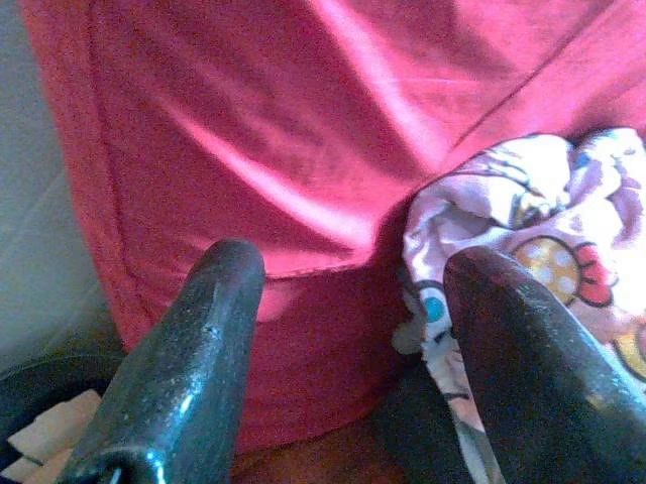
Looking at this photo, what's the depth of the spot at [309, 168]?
247 mm
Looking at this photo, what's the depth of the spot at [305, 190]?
267 mm
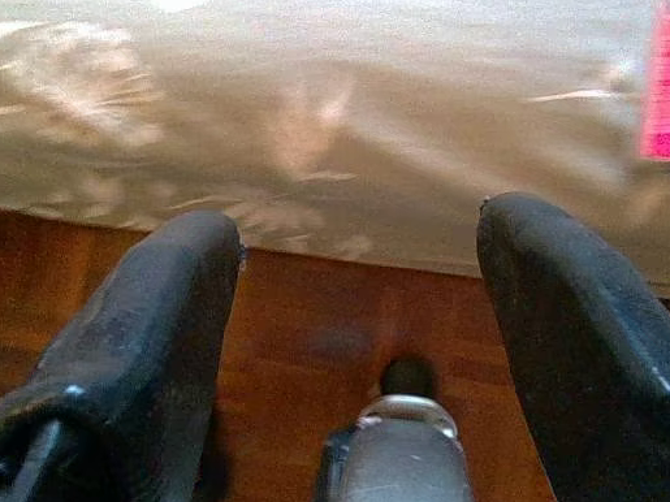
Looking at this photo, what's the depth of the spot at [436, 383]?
693 mm
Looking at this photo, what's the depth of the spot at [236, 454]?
704 mm
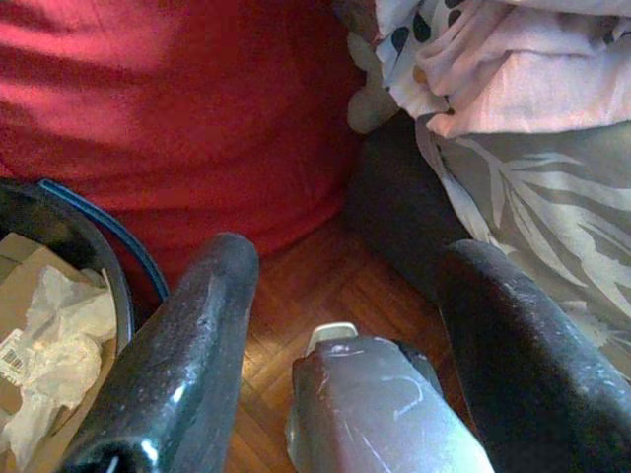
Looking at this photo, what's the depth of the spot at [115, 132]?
306 mm
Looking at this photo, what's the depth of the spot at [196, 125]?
349 mm
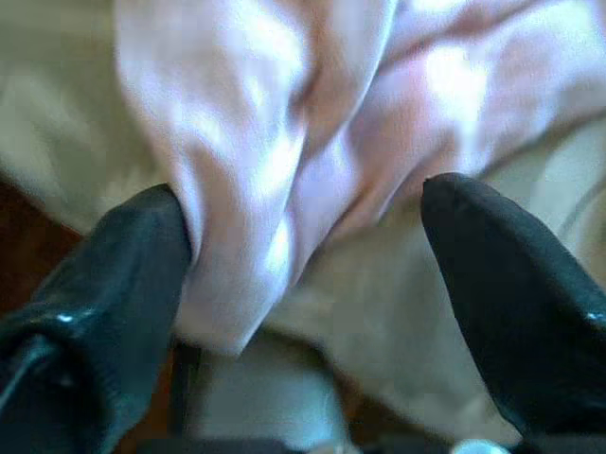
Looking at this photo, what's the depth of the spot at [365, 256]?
126 mm
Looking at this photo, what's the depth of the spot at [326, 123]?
87 mm
